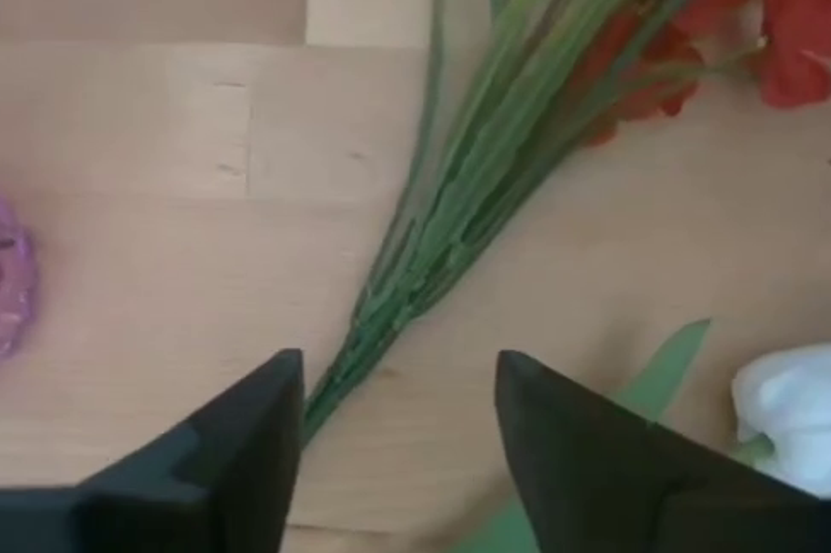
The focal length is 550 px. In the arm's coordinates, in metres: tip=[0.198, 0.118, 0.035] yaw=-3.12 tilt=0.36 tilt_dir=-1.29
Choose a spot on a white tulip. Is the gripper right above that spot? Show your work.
White tulip: at (816, 393)
Spot straight below the gripper: (405, 334)
Error right in the picture ≈ 0.103 m
Error up in the picture ≈ -0.011 m
Picture right, in the arm's axes = (cos(yaw), sin(yaw)) = (cos(-3.12), sin(-3.12)) = (-1.000, -0.022)
Picture up, in the arm's axes = (-sin(yaw), cos(yaw)) = (0.022, -1.000)
Move = error right × picture right + error up × picture up = 0.103 × (-1.000, -0.022) + (-0.011) × (0.022, -1.000) = (-0.103, 0.009) m
Goal = tip + move = (0.198, 0.118) + (-0.103, 0.009) = (0.095, 0.127) m
Distance to move = √((-0.103)² + 0.009²) = 0.103 m
Lined up (within 0.02 m)? 0.103 ≥ 0.02, so no
